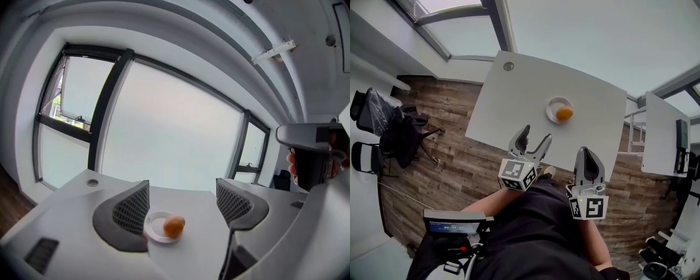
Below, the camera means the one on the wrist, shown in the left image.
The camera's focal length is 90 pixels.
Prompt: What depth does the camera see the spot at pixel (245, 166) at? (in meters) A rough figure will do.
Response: Roughly 1.27 meters from the viewpoint.

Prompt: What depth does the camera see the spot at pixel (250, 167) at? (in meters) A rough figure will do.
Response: Roughly 1.29 meters from the viewpoint.

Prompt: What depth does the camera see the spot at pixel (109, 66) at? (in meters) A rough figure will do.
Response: Roughly 0.66 meters from the viewpoint.

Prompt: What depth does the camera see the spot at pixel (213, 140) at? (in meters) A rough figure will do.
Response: Roughly 1.09 meters from the viewpoint.

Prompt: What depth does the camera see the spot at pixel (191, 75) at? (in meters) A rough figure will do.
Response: Roughly 0.83 meters from the viewpoint.

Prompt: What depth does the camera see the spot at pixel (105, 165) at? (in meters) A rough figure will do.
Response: Roughly 0.80 meters from the viewpoint.

